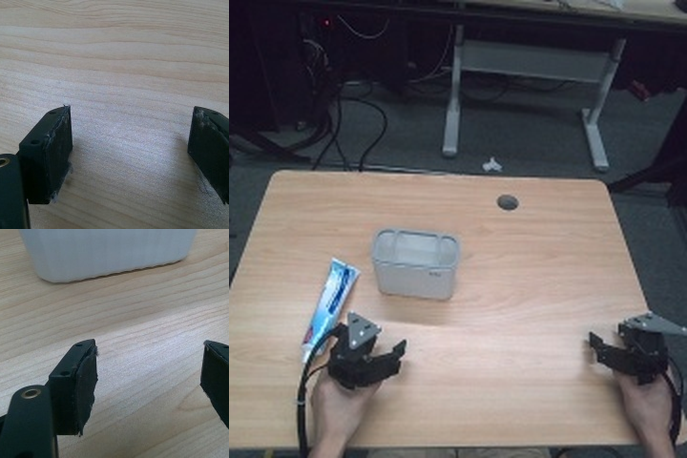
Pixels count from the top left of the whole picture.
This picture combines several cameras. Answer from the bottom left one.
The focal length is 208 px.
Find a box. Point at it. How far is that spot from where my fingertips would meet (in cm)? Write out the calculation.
Where the fingertips would meet: pixel (147, 357), depth: about 11.4 cm
Box: pixel (110, 250), depth: about 15.6 cm
Forward = object depth - fingertip depth = 15.6 - 11.4 = 4.2 cm
Right of the fingertips: about -2.4 cm
Down from the fingertips: about -7.8 cm
Distance = sqrt(forward^2 + right^2 + down^2) = sqrt(4.2^2 + (-2.4)^2 + (-7.8)^2) = 9.2 cm
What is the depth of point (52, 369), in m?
0.130
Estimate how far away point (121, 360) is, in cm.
13.8
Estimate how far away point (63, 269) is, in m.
0.154
